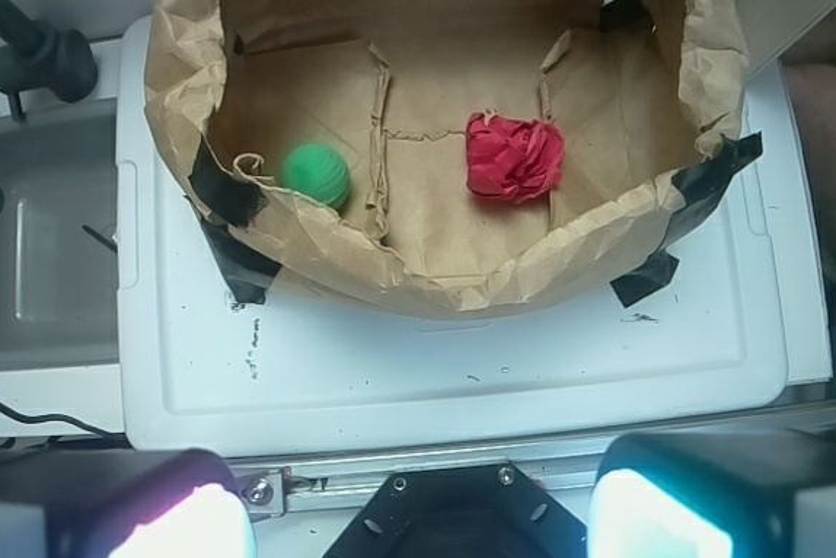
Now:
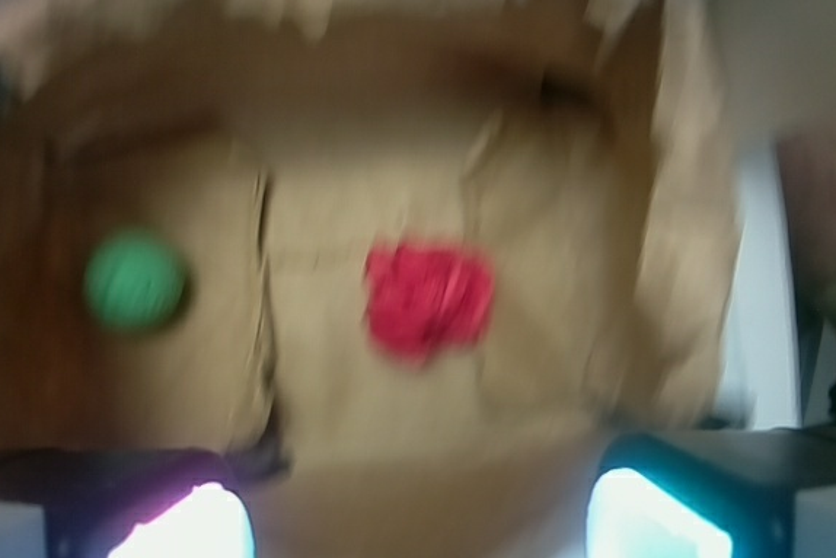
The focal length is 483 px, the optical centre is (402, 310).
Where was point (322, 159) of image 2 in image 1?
[431, 66]
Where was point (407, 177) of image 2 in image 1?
[495, 81]
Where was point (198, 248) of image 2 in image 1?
[334, 122]
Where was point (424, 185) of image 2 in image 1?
[508, 88]
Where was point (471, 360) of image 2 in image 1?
[544, 216]
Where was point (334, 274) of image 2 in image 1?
[436, 148]
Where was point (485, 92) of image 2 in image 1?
[557, 24]
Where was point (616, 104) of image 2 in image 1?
[656, 9]
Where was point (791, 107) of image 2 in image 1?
[787, 25]
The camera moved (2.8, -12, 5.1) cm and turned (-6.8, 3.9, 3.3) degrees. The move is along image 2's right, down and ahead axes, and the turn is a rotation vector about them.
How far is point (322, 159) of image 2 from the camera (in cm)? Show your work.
Match in image 1: (431, 66)
Lens distortion: small
Corrected for the turn = (431, 66) rotated by (6.8, -3.9, -3.3) degrees = (382, -11)
Shift in y = -11 - 159 = -170 px
Pixels from centre = -11 - 310 = -321 px
Depth = (focal length * move down - pixels from centre * move ahead) / shift = (483 * (-12) - (-321) * 5.1) / (-170) = (-5796 - (-1637.1)) / (-170) = -4158.9 / (-170) = 24.5 cm
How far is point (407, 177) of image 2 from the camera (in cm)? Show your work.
Match in image 1: (495, 81)
Lens distortion: small
Corrected for the turn = (495, 81) rotated by (6.8, -3.9, -3.3) degrees = (451, 5)
Shift in y = 5 - 177 = -172 px
Pixels from centre = 5 - 310 = -305 px
Depth = (focal length * move down - pixels from centre * move ahead) / shift = (483 * (-12) - (-305) * 5.1) / (-172) = (-5796 - (-1555.5)) / (-172) = -4240.5 / (-172) = 24.7 cm
